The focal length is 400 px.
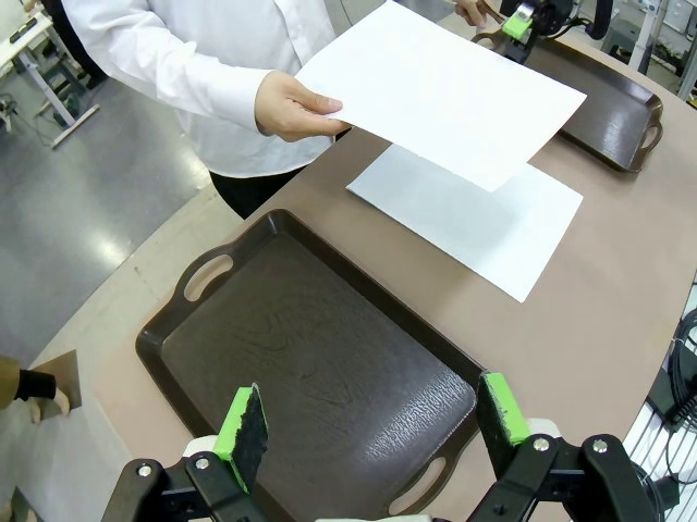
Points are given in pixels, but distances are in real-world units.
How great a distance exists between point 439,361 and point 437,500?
0.162m

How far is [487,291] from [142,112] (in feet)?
7.771

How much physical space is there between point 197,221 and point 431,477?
1510mm

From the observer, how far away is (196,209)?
165.5 centimetres

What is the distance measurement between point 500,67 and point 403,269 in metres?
0.281

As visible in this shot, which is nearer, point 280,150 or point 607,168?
point 607,168

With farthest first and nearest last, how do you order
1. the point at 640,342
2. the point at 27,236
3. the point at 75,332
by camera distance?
the point at 27,236, the point at 75,332, the point at 640,342

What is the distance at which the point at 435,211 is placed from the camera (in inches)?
21.29

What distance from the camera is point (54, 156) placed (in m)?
2.049

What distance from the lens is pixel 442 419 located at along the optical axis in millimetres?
413

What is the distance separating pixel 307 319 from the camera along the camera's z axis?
0.485 m

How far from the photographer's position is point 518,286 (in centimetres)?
47.7

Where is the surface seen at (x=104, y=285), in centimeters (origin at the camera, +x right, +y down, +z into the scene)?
(-108.1, 8.6, 152.5)

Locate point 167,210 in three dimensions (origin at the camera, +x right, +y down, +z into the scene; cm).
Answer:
(-83.0, -25.6, 167.7)

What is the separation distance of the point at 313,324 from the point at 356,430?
0.139m

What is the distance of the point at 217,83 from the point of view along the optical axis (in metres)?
0.391

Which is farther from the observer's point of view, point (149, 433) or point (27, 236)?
point (27, 236)

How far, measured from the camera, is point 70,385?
131.8cm

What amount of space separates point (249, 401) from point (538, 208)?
1.718 feet

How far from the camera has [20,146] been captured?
2.219m

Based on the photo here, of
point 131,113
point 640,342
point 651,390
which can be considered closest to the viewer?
point 640,342

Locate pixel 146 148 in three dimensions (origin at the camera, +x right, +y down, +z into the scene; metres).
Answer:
(-1.105, -0.646, 1.913)

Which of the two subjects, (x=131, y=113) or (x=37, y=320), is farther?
(x=131, y=113)
